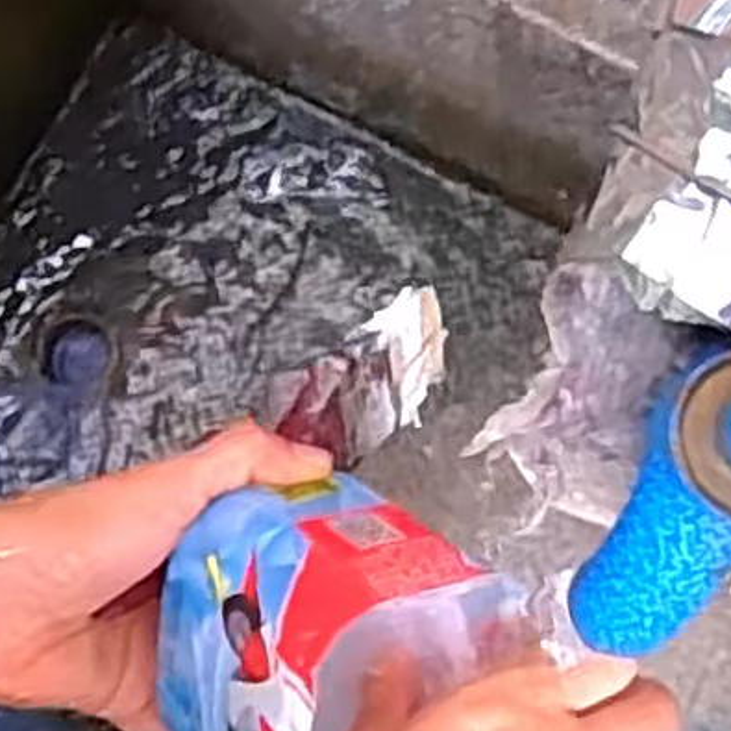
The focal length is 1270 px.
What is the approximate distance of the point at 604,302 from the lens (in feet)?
0.721

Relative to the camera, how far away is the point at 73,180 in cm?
85.2

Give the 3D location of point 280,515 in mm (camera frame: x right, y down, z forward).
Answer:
(-25, 44, 389)

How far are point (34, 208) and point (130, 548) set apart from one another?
20.12 inches

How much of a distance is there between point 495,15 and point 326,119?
30.9 centimetres

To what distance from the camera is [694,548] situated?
0.197 meters

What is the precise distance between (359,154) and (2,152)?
23.1 centimetres

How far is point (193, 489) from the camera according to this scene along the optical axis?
39.4cm

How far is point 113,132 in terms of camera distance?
2.792 ft

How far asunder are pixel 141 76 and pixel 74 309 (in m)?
0.161

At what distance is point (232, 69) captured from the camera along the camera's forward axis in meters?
0.843

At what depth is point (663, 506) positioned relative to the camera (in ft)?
0.647

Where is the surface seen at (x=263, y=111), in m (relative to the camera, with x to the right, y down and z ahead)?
(-0.068, -0.169, 0.841)

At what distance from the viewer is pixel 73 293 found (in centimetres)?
84.3

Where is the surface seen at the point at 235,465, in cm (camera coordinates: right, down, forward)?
(-3.9, 3.0, 39.9)

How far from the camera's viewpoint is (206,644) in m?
0.386

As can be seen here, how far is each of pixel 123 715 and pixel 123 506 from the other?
0.077 metres
